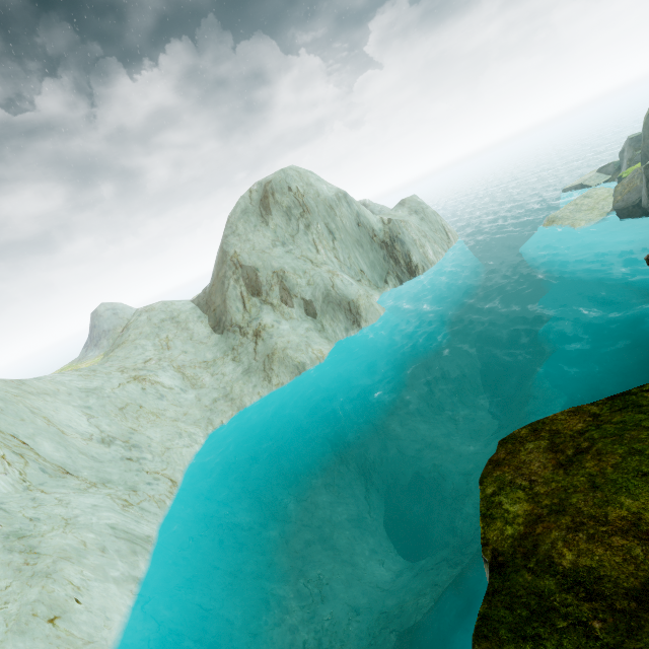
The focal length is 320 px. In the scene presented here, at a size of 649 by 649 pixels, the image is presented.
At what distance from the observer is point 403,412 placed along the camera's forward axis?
2155 cm

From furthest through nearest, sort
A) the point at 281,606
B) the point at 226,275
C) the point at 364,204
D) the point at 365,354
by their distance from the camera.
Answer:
the point at 364,204, the point at 226,275, the point at 365,354, the point at 281,606

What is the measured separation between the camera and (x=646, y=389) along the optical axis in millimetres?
4109

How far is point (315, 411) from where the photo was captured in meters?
20.3

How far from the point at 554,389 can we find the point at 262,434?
16.0 meters

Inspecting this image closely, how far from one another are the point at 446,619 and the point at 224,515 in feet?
33.0

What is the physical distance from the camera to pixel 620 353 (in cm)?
1666

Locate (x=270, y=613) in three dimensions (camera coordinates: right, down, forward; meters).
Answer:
(-2.08, 11.06, 12.45)

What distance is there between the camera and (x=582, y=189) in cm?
3362

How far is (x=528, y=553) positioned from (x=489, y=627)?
2.76 ft

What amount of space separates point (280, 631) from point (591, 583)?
13802mm

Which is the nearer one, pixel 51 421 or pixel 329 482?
pixel 51 421

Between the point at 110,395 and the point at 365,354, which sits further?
the point at 365,354

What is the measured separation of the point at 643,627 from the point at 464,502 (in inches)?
586

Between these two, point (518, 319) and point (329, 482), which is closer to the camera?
point (329, 482)

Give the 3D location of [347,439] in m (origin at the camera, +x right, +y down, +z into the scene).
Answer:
(1.39, 7.01, 19.75)

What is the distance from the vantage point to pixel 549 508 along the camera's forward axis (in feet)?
11.2

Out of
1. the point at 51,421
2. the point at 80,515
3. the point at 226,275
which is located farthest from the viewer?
the point at 226,275

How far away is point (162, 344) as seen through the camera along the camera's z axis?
23938 mm

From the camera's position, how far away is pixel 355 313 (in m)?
24.1

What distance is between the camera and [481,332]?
2973cm

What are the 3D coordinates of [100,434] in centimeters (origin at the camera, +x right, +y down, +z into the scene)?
(-1084, 533, 1573)

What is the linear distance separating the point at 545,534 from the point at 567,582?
522 millimetres
